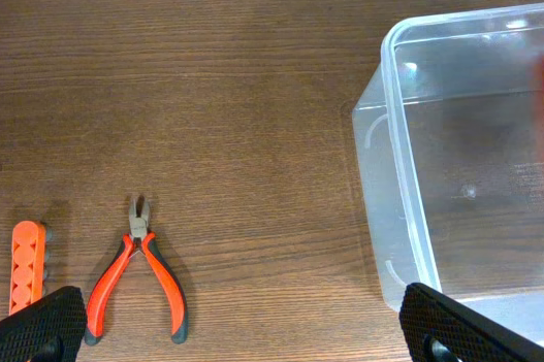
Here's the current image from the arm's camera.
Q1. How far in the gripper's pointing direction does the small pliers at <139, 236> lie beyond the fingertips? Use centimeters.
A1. around 14.2 cm

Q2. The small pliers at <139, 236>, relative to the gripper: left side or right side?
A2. left

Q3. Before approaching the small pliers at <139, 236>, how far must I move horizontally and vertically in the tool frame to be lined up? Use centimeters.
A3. 8.1 cm to the left and 7.7 cm down

